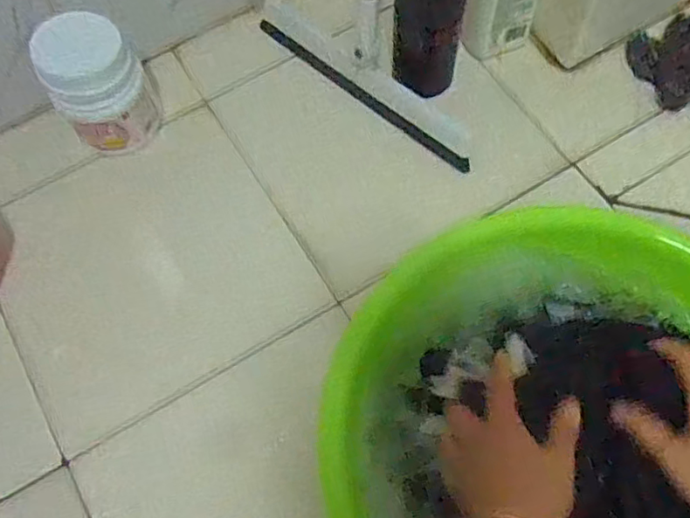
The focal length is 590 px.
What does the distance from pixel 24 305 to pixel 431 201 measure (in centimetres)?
43.2

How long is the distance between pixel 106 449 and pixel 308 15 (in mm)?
536

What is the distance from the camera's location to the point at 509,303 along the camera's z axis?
0.49 metres

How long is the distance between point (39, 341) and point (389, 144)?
0.42 metres

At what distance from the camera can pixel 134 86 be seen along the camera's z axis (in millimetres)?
644

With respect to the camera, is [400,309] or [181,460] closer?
[400,309]

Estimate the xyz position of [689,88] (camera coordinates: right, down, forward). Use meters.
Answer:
(0.379, -0.185, 0.665)

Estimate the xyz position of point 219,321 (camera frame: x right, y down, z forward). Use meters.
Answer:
(-0.131, 0.067, 0.620)

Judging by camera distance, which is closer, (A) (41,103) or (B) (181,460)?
(B) (181,460)

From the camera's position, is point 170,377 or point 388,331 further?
point 170,377

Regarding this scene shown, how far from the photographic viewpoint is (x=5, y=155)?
669 mm

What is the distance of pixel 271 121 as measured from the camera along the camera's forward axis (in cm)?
69.7

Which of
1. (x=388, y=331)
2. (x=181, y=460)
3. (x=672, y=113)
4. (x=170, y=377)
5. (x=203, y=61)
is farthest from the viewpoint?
(x=203, y=61)

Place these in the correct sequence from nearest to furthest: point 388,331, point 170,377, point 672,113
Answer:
point 388,331 → point 170,377 → point 672,113

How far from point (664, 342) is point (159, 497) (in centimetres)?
44.2

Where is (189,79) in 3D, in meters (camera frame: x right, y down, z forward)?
(-0.180, -0.206, 0.716)

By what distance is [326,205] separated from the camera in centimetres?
65.2

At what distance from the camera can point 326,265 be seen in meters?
0.62

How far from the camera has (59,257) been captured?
2.057 feet

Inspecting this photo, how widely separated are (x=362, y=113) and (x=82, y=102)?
295 mm

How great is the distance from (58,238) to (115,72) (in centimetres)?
18.1

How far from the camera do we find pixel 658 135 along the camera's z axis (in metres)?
0.66

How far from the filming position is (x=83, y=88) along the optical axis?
62.3 centimetres
